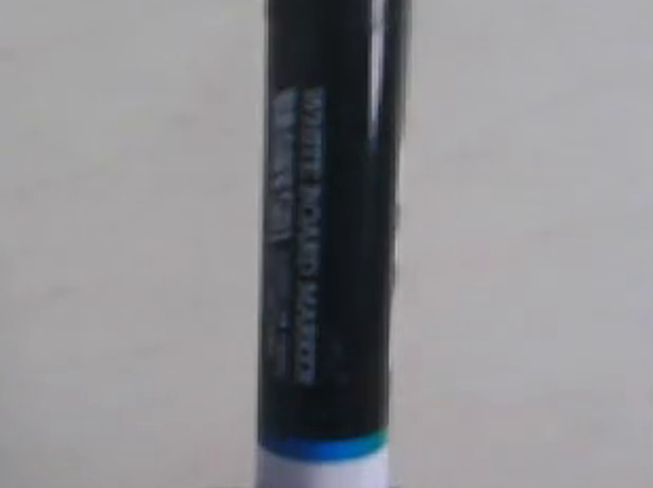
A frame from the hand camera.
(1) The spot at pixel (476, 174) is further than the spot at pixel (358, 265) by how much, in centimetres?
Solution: Approx. 7.5 cm
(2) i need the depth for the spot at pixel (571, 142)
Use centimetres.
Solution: Approx. 17.4 cm
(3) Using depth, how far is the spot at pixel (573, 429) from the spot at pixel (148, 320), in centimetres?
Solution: Approx. 7.3 cm
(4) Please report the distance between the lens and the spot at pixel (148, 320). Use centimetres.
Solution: Approx. 16.4 cm
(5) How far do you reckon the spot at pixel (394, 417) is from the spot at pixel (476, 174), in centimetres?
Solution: Approx. 4.2 cm
